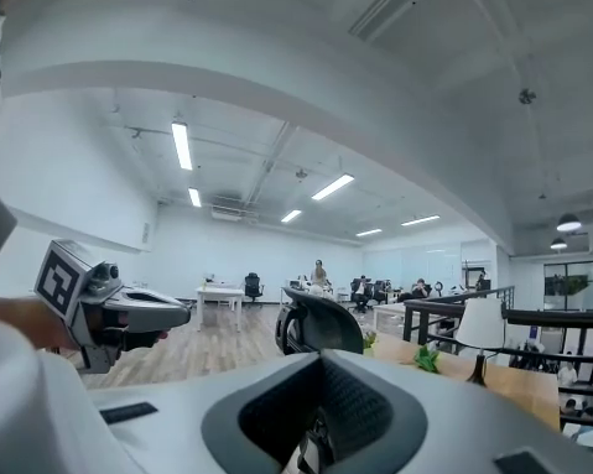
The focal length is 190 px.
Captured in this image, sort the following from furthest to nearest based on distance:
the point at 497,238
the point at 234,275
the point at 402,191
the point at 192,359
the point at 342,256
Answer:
the point at 342,256, the point at 234,275, the point at 402,191, the point at 497,238, the point at 192,359

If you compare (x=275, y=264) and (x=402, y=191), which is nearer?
(x=402, y=191)

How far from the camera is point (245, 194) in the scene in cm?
520.3

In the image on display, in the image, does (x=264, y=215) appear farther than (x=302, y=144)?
Yes

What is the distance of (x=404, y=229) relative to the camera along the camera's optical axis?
16.985 feet

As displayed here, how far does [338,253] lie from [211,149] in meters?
4.890

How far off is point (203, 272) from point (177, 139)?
3.986m

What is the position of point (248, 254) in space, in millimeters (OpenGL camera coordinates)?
(-1470, -512, -5647)

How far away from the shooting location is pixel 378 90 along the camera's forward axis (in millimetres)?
1245

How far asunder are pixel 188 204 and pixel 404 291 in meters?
6.762

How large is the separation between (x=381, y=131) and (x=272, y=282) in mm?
5237

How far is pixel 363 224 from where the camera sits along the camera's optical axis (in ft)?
20.186

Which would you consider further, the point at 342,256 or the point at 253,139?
the point at 342,256

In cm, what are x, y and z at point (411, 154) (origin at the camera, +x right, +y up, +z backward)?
(93.1, 71.7, -131.8)

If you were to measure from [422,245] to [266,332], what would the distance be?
15.187 feet

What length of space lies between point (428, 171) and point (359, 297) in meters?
4.619

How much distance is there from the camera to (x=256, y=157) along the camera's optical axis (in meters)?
3.461

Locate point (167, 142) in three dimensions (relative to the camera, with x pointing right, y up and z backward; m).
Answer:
(-2.312, 1.681, -2.916)

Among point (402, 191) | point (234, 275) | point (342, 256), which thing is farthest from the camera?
point (342, 256)

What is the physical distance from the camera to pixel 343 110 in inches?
42.37

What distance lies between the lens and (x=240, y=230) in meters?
5.677

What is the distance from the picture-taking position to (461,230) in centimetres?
380.6

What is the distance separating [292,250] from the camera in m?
6.048
